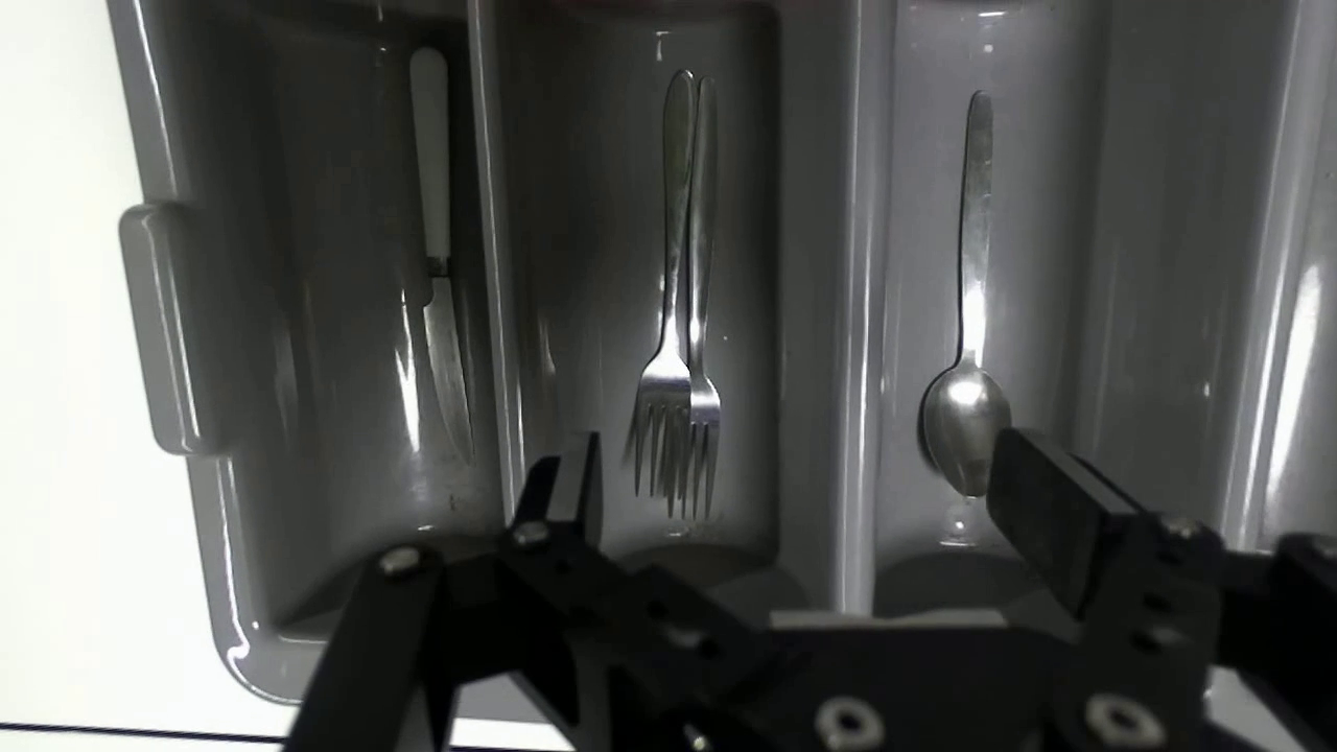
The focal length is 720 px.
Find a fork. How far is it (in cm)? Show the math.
Position in the image: (665, 379)
Edge pixels: (654, 491), (693, 88)
Apparent size = sqrt((693 - 654)**2 + (491 - 88)**2) = 405 px
Real size ~ 19.2 cm
Distance from the camera = focal length * real size / apparent size = 720 * 19.2 / 405 = 34.1 cm
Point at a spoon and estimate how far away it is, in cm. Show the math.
Position in the image: (967, 414)
Edge pixels: (966, 138), (966, 495)
Apparent size = 495 - 138 = 357 px
Real size ~ 16.1 cm
Distance from the camera = focal length * real size / apparent size = 720 * 16.1 / 357 = 32.5 cm
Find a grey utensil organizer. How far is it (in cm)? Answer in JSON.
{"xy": [1163, 346], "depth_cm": 28.3}
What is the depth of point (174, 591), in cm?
41.6
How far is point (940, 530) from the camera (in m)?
0.345
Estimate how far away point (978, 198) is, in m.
0.315
